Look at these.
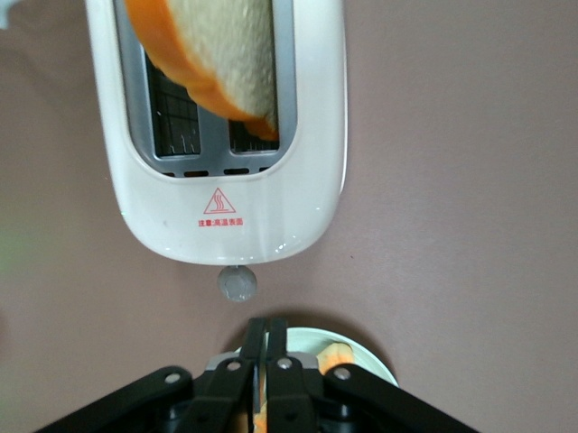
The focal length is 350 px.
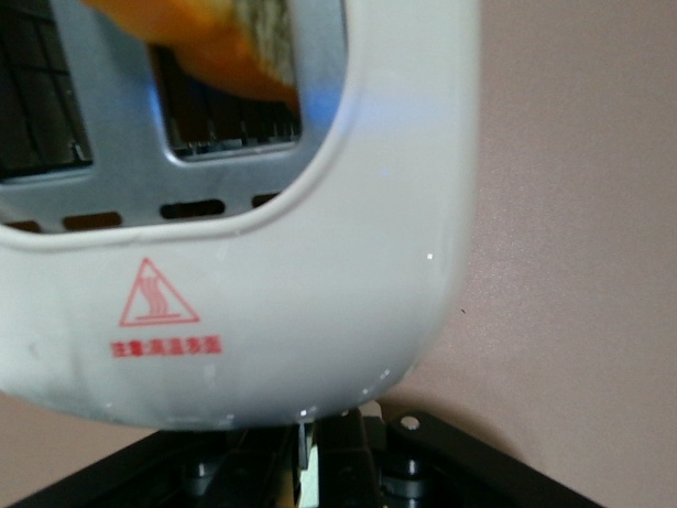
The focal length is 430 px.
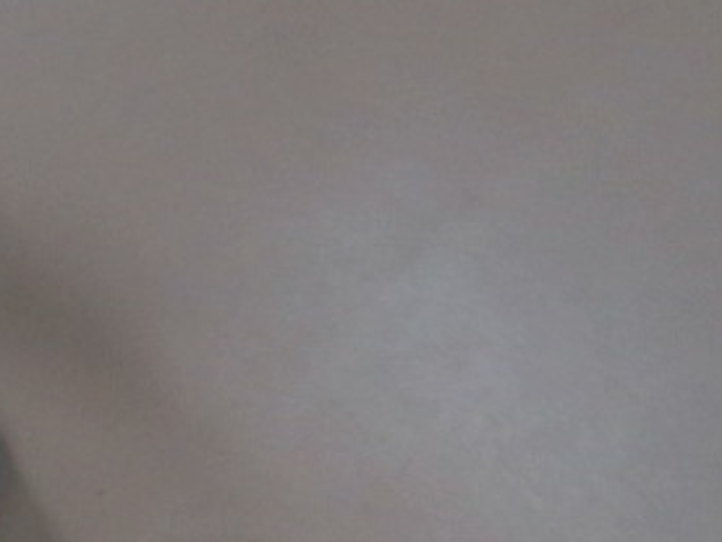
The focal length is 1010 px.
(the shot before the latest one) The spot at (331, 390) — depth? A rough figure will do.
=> 3 inches, roughly.
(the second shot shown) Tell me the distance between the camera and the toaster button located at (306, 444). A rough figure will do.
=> Close to 4 inches.
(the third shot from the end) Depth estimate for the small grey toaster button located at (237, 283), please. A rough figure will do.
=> 8 inches from the camera.
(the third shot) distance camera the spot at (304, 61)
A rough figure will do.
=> It's roughly 21 inches from the lens.
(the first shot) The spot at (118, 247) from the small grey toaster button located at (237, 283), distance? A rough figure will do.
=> Around 9 inches.
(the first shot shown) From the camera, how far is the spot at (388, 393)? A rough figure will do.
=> Depth: 3 inches.
